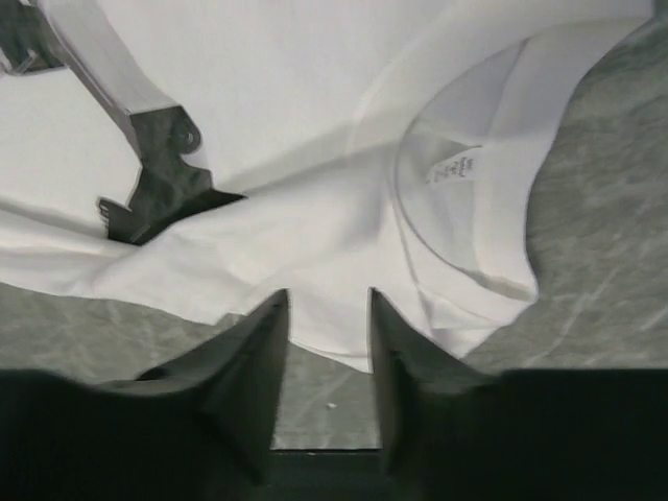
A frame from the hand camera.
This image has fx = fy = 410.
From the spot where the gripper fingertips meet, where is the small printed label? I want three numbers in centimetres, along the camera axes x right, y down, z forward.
6.6, -6.1, 6.8
